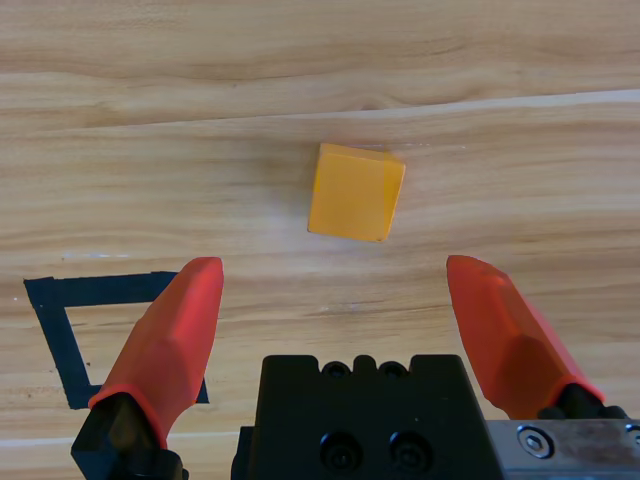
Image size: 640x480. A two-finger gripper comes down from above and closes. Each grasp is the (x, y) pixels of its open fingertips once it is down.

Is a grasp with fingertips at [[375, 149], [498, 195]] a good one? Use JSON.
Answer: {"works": false, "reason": "finger_hits_object"}

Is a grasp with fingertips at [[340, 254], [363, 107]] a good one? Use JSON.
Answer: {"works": true}

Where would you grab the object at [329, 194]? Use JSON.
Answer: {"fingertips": [[292, 175], [406, 195]]}

